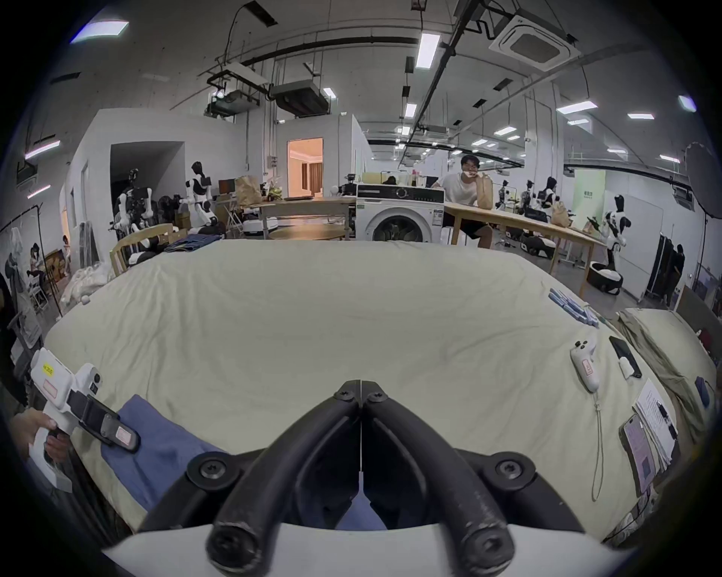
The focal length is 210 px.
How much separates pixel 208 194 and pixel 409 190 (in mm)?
3663

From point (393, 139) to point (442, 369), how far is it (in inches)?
318.33

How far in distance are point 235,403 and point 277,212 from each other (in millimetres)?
1623

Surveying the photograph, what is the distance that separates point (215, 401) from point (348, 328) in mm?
252

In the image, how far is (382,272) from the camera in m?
0.637

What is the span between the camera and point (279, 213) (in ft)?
5.173

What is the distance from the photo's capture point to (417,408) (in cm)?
23.7

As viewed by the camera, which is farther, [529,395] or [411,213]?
[411,213]

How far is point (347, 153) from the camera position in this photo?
5.271m

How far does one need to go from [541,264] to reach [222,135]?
7.721 meters

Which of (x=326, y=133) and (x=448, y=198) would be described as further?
(x=326, y=133)

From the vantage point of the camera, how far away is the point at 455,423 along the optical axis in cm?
21.2

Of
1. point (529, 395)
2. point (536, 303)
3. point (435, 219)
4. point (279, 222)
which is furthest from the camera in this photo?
point (279, 222)

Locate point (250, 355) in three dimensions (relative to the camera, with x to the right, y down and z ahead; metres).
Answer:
(-0.179, 0.109, 0.306)

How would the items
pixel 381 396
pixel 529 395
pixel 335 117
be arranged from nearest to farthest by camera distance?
pixel 381 396 → pixel 529 395 → pixel 335 117

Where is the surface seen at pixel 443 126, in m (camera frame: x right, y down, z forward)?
(2.941, -5.776, 5.770)

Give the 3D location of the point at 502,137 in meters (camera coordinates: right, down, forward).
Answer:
(4.836, -5.168, 5.015)

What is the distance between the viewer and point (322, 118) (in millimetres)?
4818

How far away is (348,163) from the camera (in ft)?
17.699

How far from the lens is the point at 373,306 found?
457 mm

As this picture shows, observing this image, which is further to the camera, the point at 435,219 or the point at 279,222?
the point at 279,222

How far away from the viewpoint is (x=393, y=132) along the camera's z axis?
20.021ft

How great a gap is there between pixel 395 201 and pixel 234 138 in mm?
5994
